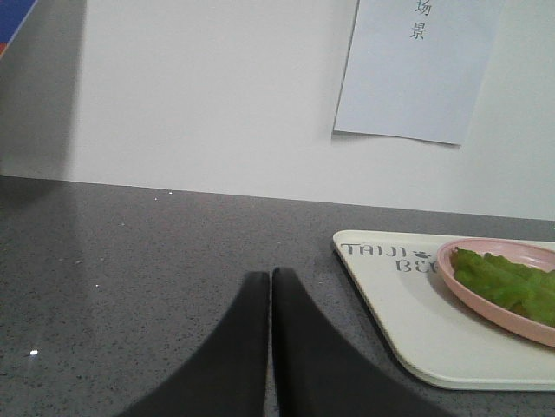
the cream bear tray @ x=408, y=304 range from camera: 0.402 metres
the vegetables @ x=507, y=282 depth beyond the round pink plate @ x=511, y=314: 0.060 metres
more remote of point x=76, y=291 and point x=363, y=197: point x=363, y=197
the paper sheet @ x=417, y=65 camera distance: 0.642 metres
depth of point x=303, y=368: 0.071 metres
